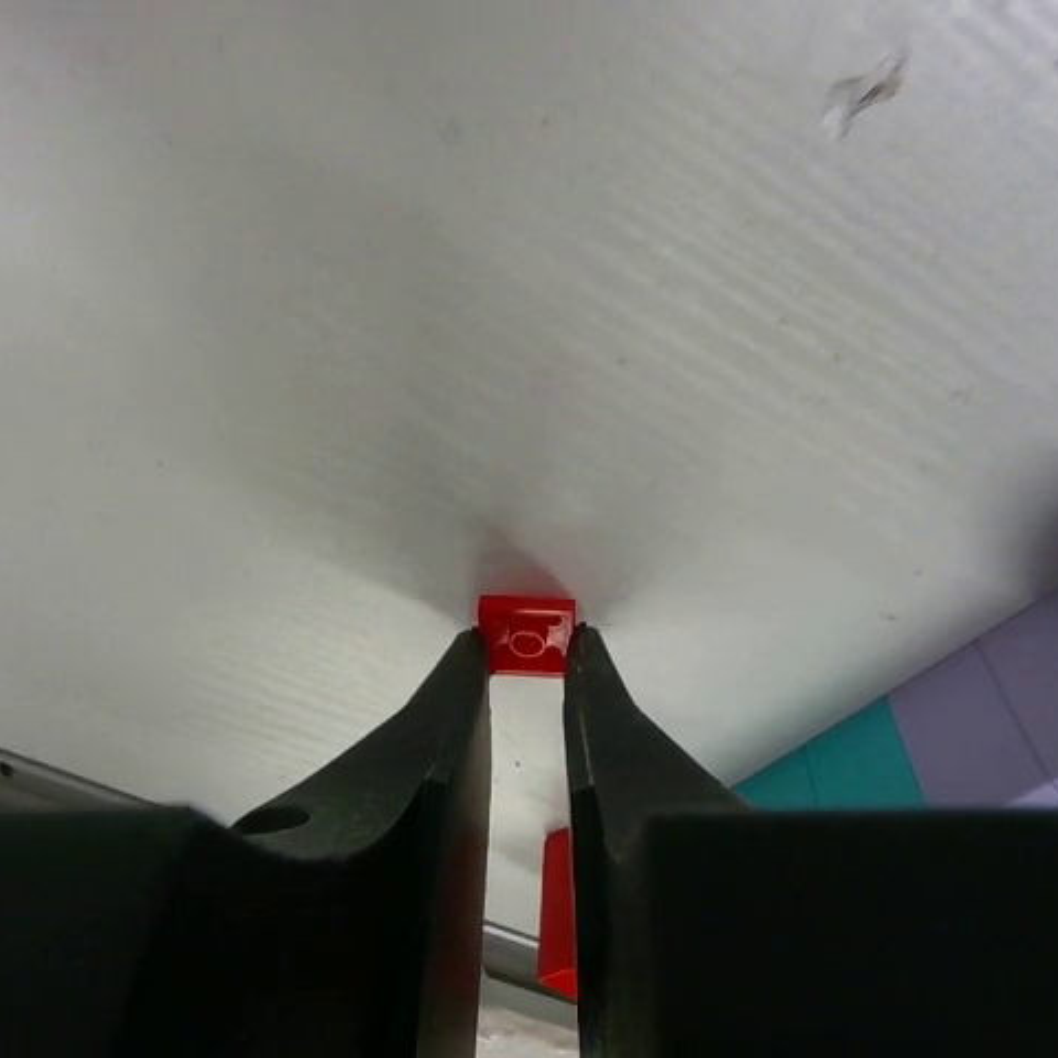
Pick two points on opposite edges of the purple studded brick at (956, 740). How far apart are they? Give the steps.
Real size ≈ 1.8 cm
Edges: (912, 764), (1010, 713)
Apparent size = √((1010 − 912)² + (764 − 713)²) = 110 px
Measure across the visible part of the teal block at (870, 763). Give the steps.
Real size ≈ 1.8 cm
Edges: (813, 785), (904, 751)
Apparent size = √((904 − 813)² + (785 − 751)²) = 97 px
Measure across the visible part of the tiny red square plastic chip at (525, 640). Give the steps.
Real size ≈ 1.3 cm
Edges: (524, 672), (528, 597)
Apparent size = √((528 − 524)² + (672 − 597)²) = 75 px
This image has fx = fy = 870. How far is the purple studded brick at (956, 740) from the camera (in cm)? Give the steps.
Distance = focal length × real size ÷ apparent size = 870 × 1.8 ÷ 110 = 14.2 cm
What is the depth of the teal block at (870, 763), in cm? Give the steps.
Distance = focal length × real size ÷ apparent size = 870 × 1.8 ÷ 97 = 16.1 cm
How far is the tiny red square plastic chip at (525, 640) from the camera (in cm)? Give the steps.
Distance = focal length × real size ÷ apparent size = 870 × 1.3 ÷ 75 = 15.1 cm
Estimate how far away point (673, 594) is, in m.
0.15
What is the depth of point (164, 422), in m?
0.13
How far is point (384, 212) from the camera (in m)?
0.11
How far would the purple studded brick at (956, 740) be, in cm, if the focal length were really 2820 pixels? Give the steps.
Distance = focal length × real size ÷ apparent size = 2820 × 1.8 ÷ 110 = 46.1 cm
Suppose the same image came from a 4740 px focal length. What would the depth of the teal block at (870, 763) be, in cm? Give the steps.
Distance = focal length × real size ÷ apparent size = 4740 × 1.8 ÷ 97 = 88.0 cm
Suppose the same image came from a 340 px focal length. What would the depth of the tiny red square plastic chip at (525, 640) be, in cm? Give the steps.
Distance = focal length × real size ÷ apparent size = 340 × 1.3 ÷ 75 = 5.9 cm
